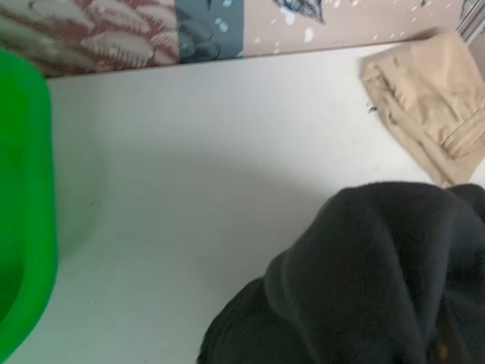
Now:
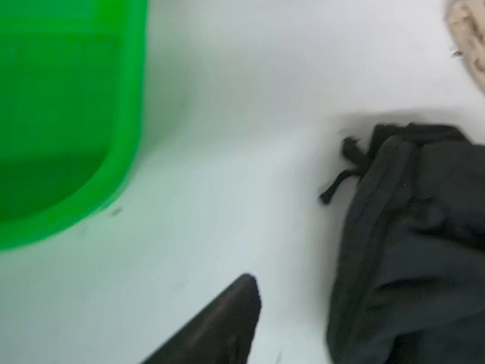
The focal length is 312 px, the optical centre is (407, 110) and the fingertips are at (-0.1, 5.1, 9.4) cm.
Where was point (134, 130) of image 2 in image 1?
[51, 247]
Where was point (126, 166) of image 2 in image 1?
[51, 295]
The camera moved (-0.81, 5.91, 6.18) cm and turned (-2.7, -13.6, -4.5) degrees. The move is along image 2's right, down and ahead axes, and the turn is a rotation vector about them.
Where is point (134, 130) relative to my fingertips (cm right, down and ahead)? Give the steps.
Match in image 1: (51, 247)
Lens distortion: small, but non-square pixels can throw off triangulation
Estimated depth ~ 23.2 cm
Right of the camera ~ -20.4 cm
Down from the camera ~ 1.3 cm
From the fingertips = (right, down, depth) - fingertips = (-20.4, 1.3, 23.2) - (-0.1, 5.1, 9.4) = (-20.3, -3.8, 13.8) cm
Between the fingers? no
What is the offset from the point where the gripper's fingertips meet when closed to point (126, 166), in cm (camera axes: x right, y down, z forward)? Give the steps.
Match in image 1: (51, 295)
Lens distortion: small, but non-square pixels can throw off triangulation
Estimated depth ~ 22.3 cm
Right of the camera ~ -20.2 cm
Down from the camera ~ 3.8 cm
From the fingertips = (right, down, depth) - fingertips = (-20.2, 3.8, 22.3) - (-0.1, 5.1, 9.4) = (-20.1, -1.3, 12.9) cm
Between the fingers? no
